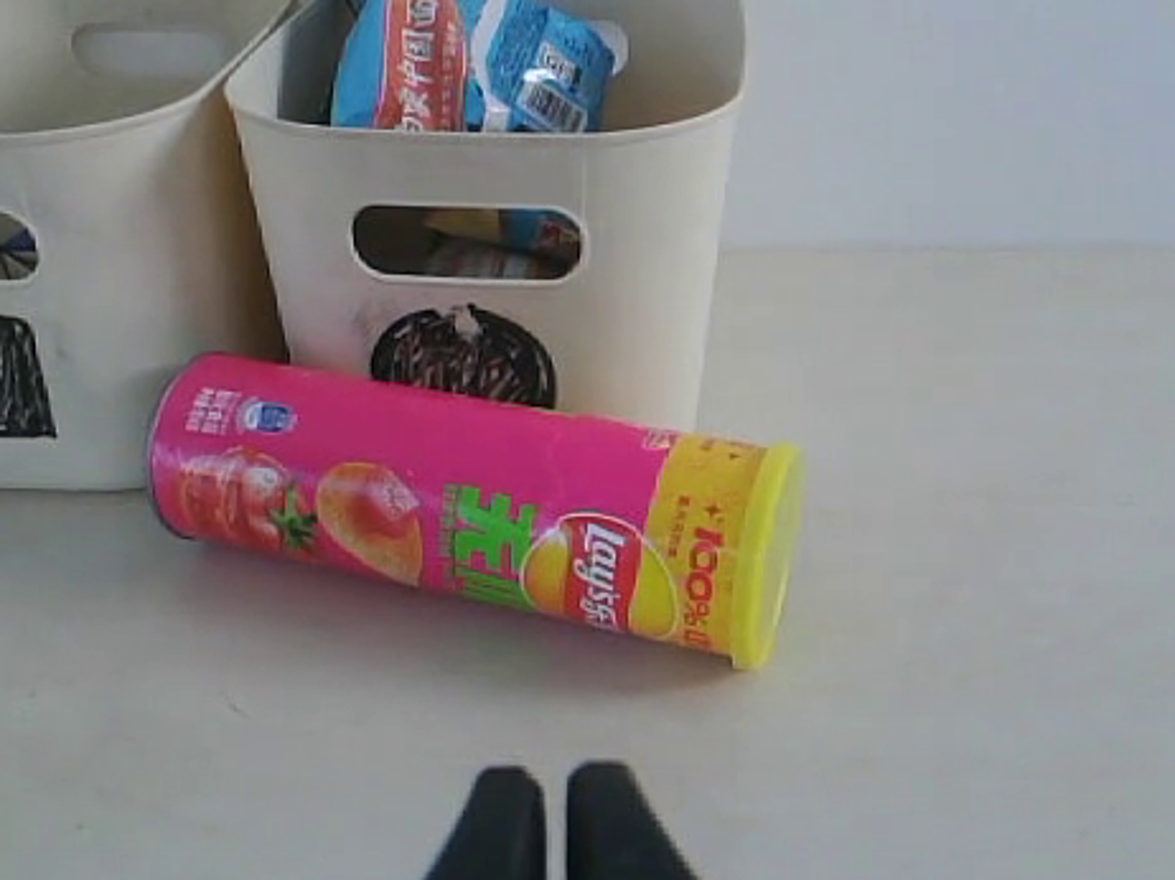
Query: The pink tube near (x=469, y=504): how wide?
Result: 6.1 cm
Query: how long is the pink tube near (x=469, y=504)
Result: 21.4 cm
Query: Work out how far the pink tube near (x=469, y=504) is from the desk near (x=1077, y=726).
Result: 19.5 cm
